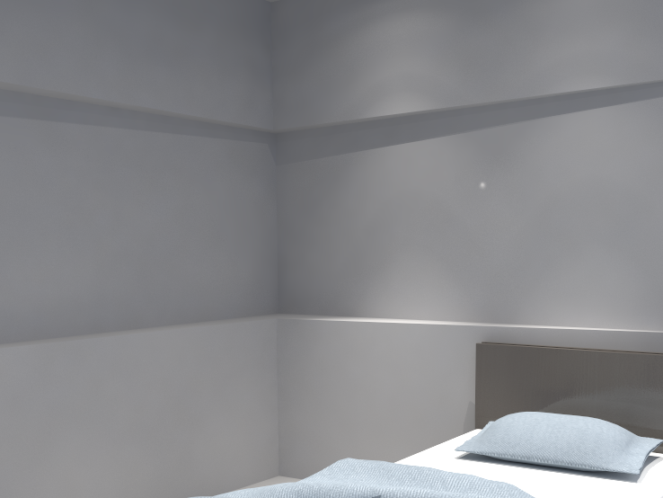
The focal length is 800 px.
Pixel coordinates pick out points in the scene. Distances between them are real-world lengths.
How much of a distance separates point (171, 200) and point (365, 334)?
1.25 metres

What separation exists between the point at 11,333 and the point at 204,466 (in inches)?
48.4

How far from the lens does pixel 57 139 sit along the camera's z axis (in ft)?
12.1

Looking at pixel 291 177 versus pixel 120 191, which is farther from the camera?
pixel 291 177

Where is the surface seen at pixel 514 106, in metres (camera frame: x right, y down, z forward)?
(0.90, -0.70, 3.94)

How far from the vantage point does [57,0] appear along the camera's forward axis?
3.55 meters

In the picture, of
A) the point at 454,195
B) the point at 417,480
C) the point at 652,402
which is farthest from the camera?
the point at 454,195

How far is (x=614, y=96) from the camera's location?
3641 mm

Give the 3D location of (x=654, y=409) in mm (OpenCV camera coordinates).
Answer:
(1354, 672, 3315)

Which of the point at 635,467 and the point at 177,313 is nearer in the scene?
the point at 635,467

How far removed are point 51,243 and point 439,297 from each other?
6.40 feet

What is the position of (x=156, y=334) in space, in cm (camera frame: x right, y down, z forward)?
(-85, 42, 389)

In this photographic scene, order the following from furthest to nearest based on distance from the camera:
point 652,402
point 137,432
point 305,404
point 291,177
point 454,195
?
1. point 291,177
2. point 305,404
3. point 454,195
4. point 137,432
5. point 652,402

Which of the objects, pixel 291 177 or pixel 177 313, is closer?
pixel 177 313

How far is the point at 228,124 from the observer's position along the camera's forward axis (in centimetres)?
451

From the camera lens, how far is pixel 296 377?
445 centimetres

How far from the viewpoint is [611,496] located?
8.85 feet

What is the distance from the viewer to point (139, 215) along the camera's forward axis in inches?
159

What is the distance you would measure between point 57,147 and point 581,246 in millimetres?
2472

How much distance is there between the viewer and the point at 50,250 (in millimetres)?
3637

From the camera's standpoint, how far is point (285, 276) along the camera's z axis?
4844 millimetres

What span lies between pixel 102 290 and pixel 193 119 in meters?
1.07

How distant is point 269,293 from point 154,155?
115cm
